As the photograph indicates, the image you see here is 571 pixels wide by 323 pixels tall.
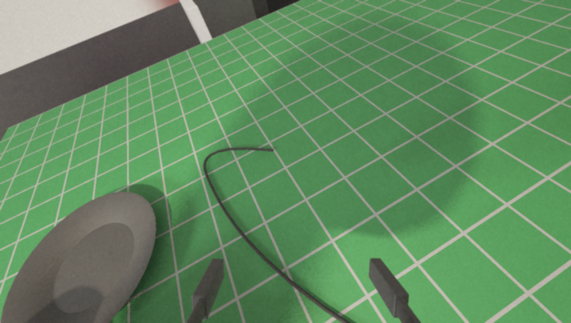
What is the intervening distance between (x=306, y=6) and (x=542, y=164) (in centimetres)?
53.9

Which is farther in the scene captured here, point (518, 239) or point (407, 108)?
point (407, 108)

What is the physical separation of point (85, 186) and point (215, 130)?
8.00 inches

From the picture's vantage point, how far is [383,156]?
240 mm

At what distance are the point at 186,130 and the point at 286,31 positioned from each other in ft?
1.020

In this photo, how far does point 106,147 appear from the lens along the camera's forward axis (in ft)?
1.157

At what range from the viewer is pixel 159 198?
0.880ft

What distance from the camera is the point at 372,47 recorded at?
1.204ft

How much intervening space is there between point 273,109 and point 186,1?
1.717 m

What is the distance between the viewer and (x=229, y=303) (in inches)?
7.33

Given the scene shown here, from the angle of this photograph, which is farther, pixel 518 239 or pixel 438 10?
pixel 438 10

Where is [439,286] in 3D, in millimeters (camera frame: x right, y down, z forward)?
(119, 97, 164)

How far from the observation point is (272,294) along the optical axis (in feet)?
0.602

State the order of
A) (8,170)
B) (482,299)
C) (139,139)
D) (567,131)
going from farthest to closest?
(8,170), (139,139), (567,131), (482,299)

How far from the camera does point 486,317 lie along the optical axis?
0.491ft

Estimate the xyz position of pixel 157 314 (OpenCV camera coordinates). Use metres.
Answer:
(-0.116, 0.139, 0.192)

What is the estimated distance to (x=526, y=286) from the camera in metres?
0.155
